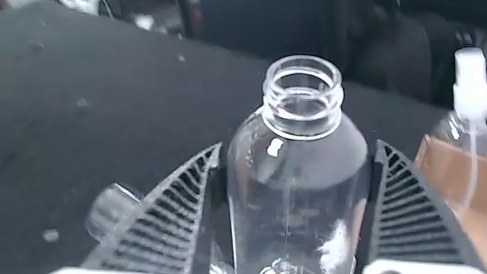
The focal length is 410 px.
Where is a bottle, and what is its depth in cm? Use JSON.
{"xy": [298, 164], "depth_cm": 11.3}
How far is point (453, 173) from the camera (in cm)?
31.2
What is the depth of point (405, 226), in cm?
9.6
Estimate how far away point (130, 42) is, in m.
0.539
